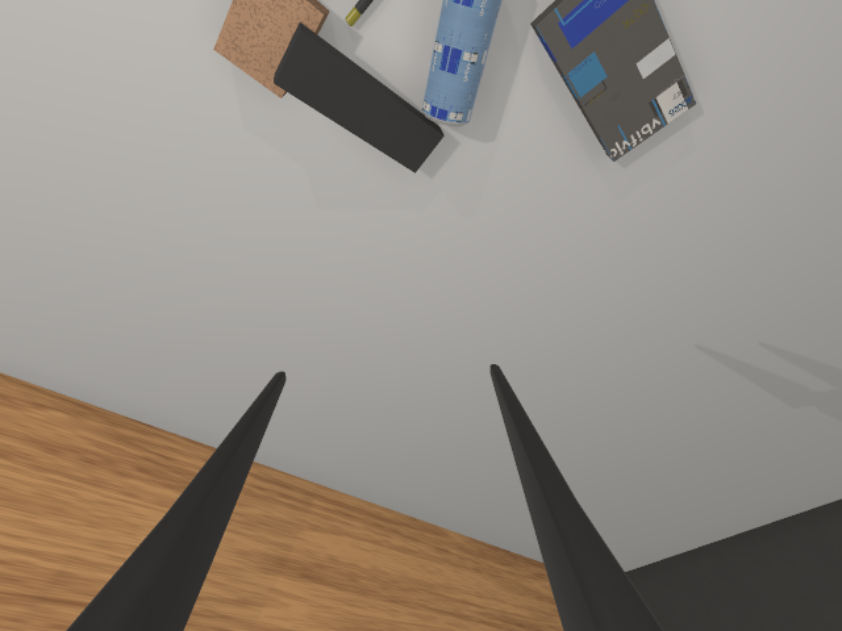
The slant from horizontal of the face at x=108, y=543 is 90°.
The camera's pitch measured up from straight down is 40°.
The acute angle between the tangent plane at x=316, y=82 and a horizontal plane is 14°.
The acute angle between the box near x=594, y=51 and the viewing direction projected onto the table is 40°.
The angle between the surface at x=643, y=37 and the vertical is 90°.
